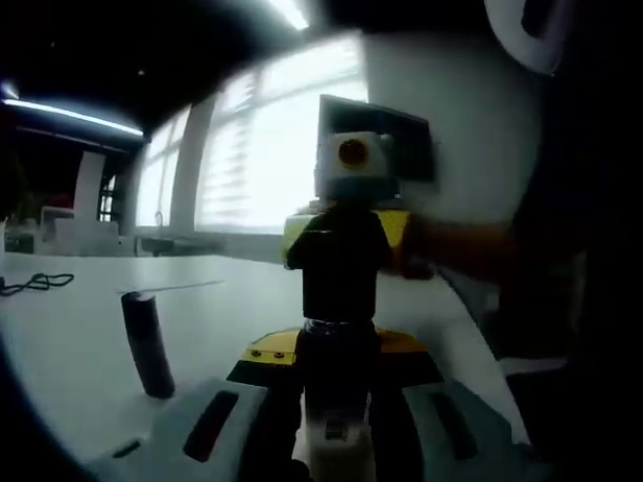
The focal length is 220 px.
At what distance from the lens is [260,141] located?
158.1cm

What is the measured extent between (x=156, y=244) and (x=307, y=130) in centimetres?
208.8

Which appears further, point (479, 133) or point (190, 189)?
point (190, 189)

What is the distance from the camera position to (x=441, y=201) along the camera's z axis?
104.4 cm

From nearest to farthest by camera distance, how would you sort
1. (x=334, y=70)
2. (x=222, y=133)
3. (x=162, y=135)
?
(x=334, y=70)
(x=222, y=133)
(x=162, y=135)

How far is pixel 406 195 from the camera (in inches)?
44.40

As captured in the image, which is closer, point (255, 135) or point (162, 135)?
point (255, 135)

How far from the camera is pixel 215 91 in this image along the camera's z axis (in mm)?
1906

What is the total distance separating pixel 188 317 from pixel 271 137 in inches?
60.64

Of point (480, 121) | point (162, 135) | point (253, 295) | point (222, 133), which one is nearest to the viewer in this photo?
point (253, 295)

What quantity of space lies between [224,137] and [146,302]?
2096mm

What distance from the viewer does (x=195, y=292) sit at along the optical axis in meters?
0.454

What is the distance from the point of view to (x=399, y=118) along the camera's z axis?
3.203 ft

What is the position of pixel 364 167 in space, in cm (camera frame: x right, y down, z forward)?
(4.1, -7.0, 20.0)

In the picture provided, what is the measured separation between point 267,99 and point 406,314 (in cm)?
188.9

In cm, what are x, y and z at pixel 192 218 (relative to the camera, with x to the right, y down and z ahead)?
(-129.8, -22.2, 195.4)

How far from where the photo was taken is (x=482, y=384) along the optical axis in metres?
0.131

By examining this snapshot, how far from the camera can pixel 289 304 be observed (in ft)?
1.428

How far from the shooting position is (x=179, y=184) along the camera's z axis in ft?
6.920

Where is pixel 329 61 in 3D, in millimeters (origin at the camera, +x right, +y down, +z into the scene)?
(50, -1412, 1316)

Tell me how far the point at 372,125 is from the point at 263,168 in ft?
2.973

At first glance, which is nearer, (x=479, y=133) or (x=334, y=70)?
(x=479, y=133)

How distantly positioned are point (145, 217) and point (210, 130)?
5.975ft
